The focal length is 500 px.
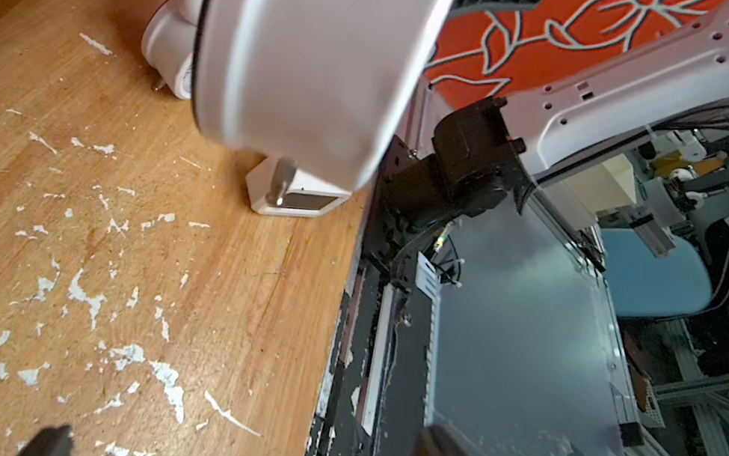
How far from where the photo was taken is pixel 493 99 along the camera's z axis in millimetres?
538

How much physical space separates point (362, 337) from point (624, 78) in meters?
0.303

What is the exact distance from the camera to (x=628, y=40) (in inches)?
31.14

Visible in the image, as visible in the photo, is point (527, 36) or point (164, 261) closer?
point (164, 261)

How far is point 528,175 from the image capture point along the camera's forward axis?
52.1 centimetres

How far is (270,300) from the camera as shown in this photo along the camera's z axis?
0.402 m

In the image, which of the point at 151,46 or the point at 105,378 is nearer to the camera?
the point at 105,378

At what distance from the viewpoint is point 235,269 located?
384mm

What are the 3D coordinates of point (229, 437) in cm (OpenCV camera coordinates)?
(-8.9, 12.6, 33.2)

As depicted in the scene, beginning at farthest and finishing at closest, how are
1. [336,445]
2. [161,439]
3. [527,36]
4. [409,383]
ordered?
[527,36] > [409,383] > [336,445] > [161,439]

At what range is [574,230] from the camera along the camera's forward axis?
1.065 meters

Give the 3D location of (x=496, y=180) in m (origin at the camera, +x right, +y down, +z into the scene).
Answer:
(0.118, -0.045, 0.528)

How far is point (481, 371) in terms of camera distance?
61.1 centimetres

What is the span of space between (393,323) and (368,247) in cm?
7.1

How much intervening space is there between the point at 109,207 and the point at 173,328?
0.087 meters

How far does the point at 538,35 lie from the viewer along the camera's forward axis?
0.796m

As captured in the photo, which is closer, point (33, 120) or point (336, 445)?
point (33, 120)

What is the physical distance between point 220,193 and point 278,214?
0.202ft

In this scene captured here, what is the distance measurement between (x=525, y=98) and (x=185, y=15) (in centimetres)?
33.1

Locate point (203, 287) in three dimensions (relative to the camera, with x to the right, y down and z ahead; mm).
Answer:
(-116, 41, 354)

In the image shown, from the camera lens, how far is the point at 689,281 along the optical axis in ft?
5.643

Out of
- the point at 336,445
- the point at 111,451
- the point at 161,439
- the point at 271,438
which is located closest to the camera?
the point at 111,451

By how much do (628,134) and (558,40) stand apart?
341 millimetres
